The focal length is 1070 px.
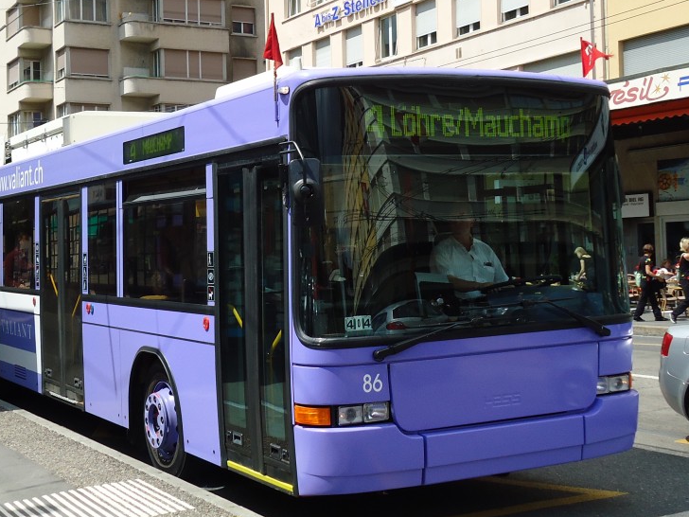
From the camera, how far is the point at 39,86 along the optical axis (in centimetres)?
5586

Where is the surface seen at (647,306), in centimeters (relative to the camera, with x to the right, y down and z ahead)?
(755, 118, 2741)

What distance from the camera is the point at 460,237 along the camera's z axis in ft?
20.1

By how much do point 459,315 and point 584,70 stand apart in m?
23.2

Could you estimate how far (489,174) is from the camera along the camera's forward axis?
6.31 meters

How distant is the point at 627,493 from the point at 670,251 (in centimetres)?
2123

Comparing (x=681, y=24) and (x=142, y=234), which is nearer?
(x=142, y=234)

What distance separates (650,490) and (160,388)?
3.54 metres

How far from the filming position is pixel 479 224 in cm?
622

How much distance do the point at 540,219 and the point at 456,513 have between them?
1972mm

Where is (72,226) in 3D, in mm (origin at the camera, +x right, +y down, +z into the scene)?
(-2480, -287, 9561)

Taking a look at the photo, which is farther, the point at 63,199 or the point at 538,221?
the point at 63,199

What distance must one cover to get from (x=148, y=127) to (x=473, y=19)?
26.0m

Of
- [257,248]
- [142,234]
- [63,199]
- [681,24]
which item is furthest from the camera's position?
[681,24]

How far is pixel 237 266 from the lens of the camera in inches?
264

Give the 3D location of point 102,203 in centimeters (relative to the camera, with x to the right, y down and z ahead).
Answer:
(-205, -47, 891)

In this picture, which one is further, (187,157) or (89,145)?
(89,145)

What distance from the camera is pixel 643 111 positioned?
24194mm

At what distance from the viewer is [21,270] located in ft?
36.3

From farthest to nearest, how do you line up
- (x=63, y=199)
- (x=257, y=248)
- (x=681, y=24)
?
1. (x=681, y=24)
2. (x=63, y=199)
3. (x=257, y=248)

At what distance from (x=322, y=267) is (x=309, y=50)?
35.6 m

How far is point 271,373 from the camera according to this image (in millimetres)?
6317

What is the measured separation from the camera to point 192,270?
23.9 ft
